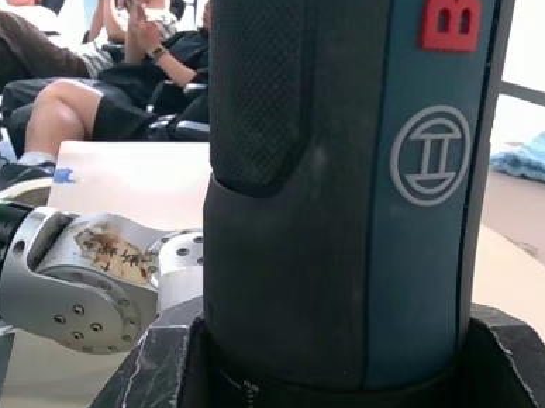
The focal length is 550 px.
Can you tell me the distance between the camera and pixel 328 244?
0.063 metres

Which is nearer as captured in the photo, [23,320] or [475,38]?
[475,38]

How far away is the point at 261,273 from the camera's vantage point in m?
0.068

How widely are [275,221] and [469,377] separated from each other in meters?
0.038

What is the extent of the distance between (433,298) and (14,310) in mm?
241

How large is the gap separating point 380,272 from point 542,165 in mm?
740

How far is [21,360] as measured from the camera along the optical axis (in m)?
0.334

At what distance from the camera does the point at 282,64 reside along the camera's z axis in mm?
62

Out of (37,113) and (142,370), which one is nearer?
(142,370)

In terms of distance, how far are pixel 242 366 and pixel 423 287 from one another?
1.01 inches

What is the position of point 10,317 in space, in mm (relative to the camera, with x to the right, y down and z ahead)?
(-124, 54, 262)

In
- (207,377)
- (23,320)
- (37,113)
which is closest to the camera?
(207,377)

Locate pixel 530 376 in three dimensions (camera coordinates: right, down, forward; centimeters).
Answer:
(3.1, 2.1, 6.4)

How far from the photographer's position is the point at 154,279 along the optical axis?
26.0 centimetres

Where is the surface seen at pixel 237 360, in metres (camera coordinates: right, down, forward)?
(-0.005, 0.021, 0.073)

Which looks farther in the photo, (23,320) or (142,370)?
(23,320)

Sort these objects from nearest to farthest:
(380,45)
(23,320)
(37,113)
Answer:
(380,45), (23,320), (37,113)

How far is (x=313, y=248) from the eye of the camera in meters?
0.064

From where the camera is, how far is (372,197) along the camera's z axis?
2.43 inches

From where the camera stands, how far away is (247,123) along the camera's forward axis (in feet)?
0.216

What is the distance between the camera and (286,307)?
6.7 cm

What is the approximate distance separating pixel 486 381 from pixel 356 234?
0.029 metres
